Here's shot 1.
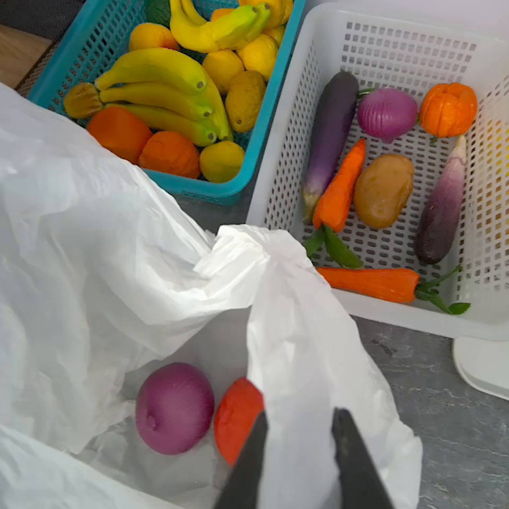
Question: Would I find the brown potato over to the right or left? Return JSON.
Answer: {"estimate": "right"}

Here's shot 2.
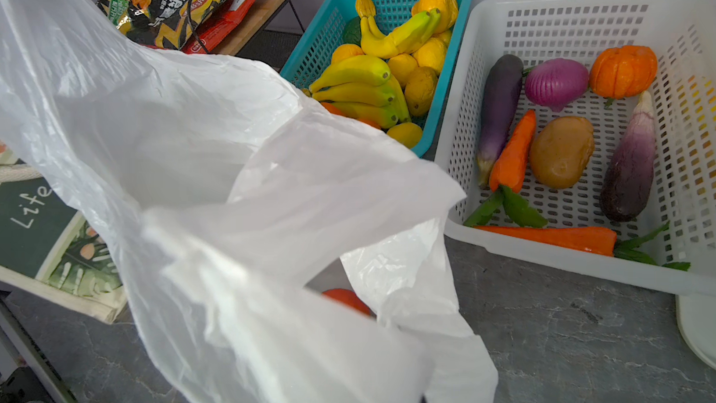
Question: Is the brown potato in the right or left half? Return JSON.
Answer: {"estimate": "right"}

